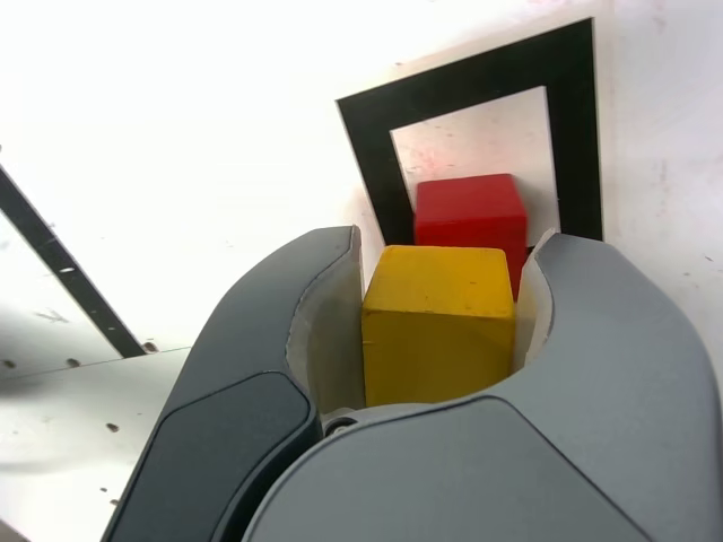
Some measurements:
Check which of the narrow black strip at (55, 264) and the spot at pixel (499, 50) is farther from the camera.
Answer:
Farther: the narrow black strip at (55, 264)
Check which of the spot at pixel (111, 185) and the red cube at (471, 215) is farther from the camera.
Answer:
Farther: the spot at pixel (111, 185)
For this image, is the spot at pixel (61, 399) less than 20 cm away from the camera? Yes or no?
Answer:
No.
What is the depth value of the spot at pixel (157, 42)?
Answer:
17.5 cm, roughly.
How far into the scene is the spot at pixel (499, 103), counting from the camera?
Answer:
17.3 cm.
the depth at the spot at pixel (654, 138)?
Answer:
The camera is 17.2 cm from the spot at pixel (654, 138).
